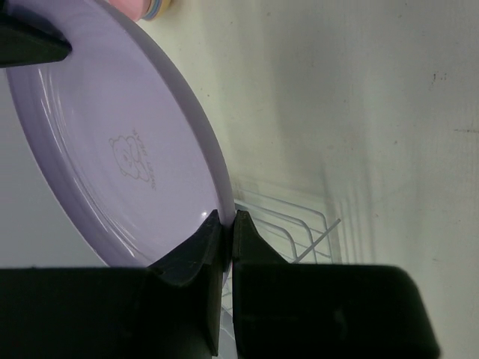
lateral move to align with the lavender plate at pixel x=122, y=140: 0.063 m to the left
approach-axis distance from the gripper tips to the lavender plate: 0.044 m
